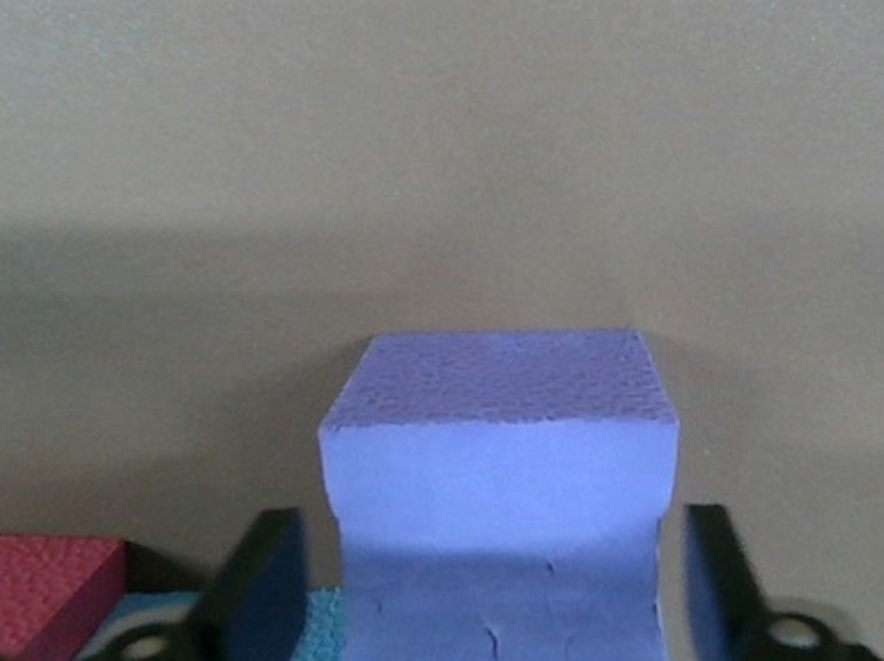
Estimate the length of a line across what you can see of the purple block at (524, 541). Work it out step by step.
True span ~ 5.1 cm
Edges: (340, 546), (659, 538)
Span in the image = sqrt((659 - 340)**2 + (546 - 538)**2) = 319 px
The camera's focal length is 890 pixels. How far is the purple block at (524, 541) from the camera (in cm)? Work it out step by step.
Distance = focal length * true span / span in the image = 890 * 5.1 / 319 = 14.2 cm
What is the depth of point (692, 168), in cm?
20.1
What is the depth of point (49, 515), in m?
0.21
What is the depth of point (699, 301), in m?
0.20
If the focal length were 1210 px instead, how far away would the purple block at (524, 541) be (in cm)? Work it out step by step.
Distance = focal length * true span / span in the image = 1210 * 5.1 / 319 = 19.3 cm
